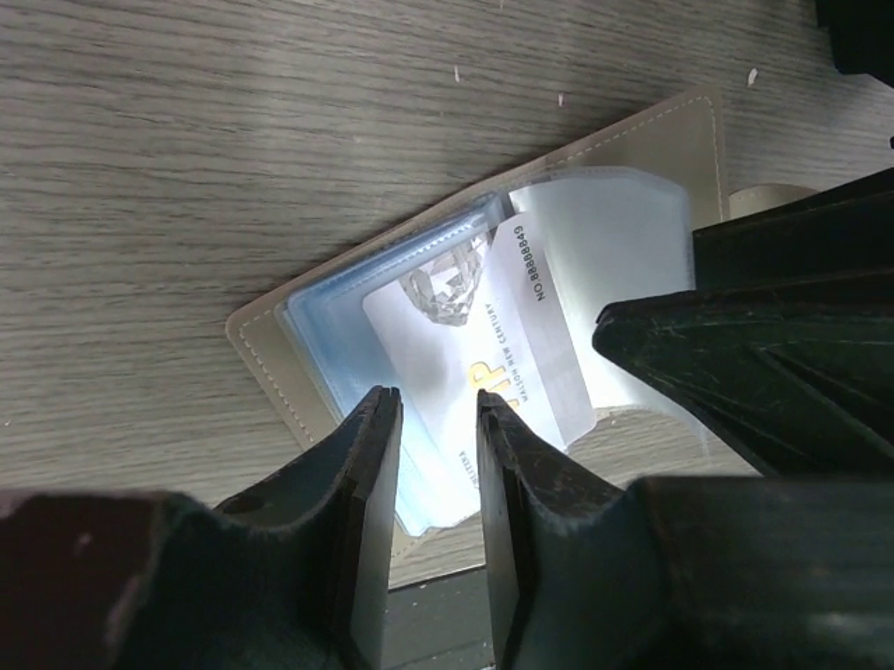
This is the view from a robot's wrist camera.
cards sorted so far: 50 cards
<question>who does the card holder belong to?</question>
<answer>i can't tell who owns it from the photo.</answer>
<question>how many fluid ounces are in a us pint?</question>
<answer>16 fluid ounces</answer>
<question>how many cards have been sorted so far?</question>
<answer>50 cards</answer>
<question>Compute the depth of the white card at (474, 335) in camera coordinates. Round it.</question>
<answer>0.16 metres</answer>
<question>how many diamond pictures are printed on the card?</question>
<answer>there's one diamond picture on it.</answer>
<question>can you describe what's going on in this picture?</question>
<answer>a dark gripper is reaching over a flat, stitched beige holder that lies open on a grey wood-grain surface. a printed card sits in the holder's clear plastic sleeves, and another dark gripper-like shape comes in from the right.</answer>
<question>Is the gripper's aim off the white card at (474, 335) by no more than 0.026 metres? Return a boolean.</question>
<answer>True</answer>
